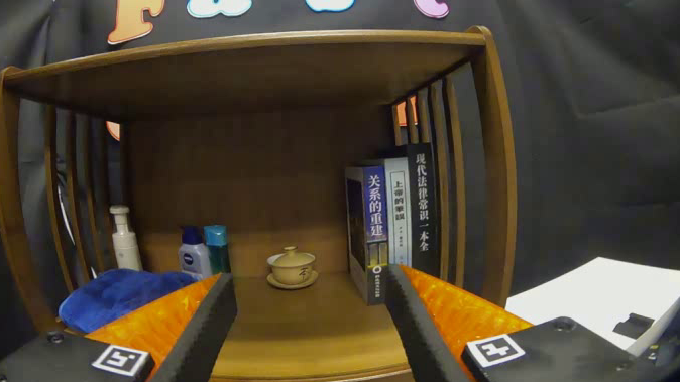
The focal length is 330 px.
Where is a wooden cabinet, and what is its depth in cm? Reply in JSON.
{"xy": [494, 170], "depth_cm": 31.2}
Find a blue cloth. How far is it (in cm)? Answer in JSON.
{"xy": [111, 294], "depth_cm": 38.1}
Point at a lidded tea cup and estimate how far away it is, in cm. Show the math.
Location: (291, 266)
Edge pixels: (268, 266), (317, 271)
Span in pixels = sqrt((317 - 268)^2 + (271 - 266)^2) = 49 px
Physical span: about 9.0 cm
Distance from the camera = focal length * physical span / span in pixels = 330 * 9.0 / 49 = 60.6 cm
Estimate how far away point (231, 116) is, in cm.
67.8
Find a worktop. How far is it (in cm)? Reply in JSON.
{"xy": [307, 341], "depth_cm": 36.7}
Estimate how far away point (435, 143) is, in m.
0.476
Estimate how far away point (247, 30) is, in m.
1.076
